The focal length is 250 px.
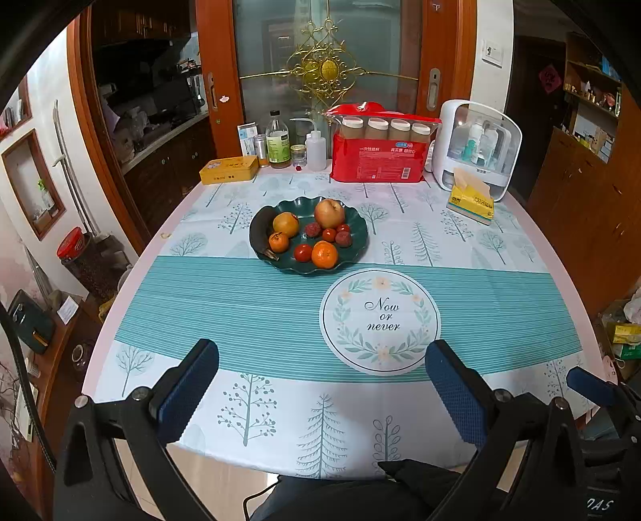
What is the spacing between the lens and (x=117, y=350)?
0.329m

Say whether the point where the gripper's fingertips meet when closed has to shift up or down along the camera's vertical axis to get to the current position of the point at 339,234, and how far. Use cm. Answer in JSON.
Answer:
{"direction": "up", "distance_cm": 10.8}

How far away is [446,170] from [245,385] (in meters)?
0.725

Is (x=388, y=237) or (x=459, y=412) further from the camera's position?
(x=388, y=237)

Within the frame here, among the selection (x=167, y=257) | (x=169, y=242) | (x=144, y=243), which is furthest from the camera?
(x=144, y=243)

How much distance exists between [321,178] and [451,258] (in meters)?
0.435

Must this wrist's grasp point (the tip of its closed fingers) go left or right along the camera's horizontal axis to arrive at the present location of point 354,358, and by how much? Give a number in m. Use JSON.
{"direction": "right", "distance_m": 0.052}

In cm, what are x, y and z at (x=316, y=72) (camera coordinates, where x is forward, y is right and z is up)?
(59.7, -0.7, 63.5)

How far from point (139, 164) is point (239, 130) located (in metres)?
0.910

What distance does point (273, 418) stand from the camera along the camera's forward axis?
0.280 meters

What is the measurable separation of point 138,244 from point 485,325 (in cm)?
161.2

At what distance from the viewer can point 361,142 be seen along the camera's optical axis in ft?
1.863

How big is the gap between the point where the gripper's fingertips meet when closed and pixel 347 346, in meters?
0.237

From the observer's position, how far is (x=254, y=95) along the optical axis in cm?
66.2

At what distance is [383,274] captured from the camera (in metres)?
0.445

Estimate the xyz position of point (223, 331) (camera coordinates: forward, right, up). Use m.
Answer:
(0.368, -0.154, -0.096)

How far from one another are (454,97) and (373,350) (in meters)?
0.813

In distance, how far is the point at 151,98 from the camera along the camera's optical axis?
144.2 cm

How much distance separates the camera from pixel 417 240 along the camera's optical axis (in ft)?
1.671

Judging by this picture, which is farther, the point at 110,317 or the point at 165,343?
the point at 110,317

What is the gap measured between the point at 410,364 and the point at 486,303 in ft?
0.685

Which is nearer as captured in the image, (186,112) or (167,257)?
(167,257)

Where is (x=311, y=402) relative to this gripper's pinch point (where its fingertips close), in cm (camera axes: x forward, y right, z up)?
(16.6, -0.9, -13.9)

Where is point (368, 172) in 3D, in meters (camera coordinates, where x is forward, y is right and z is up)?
(0.650, 0.140, 0.281)

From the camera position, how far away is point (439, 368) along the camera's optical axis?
0.096 metres

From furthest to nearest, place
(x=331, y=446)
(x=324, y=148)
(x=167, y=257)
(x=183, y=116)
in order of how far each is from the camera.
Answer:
(x=183, y=116), (x=324, y=148), (x=167, y=257), (x=331, y=446)

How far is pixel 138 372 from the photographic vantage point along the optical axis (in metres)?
0.306
